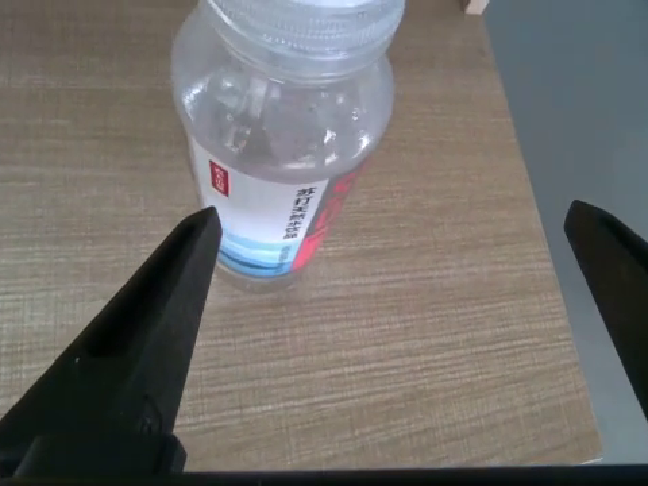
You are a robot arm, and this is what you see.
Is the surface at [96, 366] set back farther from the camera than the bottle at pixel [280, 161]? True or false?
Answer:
false
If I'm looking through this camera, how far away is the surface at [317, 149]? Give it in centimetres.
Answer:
10.3 cm
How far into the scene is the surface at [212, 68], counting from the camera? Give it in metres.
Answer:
0.094 m
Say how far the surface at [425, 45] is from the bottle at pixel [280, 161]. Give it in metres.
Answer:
0.274 m
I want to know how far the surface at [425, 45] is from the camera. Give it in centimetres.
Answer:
32.7 cm
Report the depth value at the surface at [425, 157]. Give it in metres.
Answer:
0.296 m
